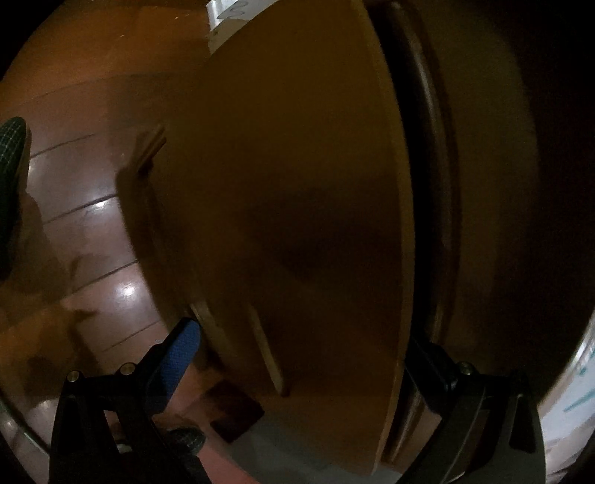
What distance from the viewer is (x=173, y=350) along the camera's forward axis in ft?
0.26

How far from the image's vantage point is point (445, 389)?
55 millimetres

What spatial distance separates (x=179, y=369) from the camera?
0.08 m

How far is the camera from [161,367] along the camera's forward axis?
2.68 inches

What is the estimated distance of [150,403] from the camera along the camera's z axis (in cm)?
5.4

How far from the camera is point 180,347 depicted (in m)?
0.08
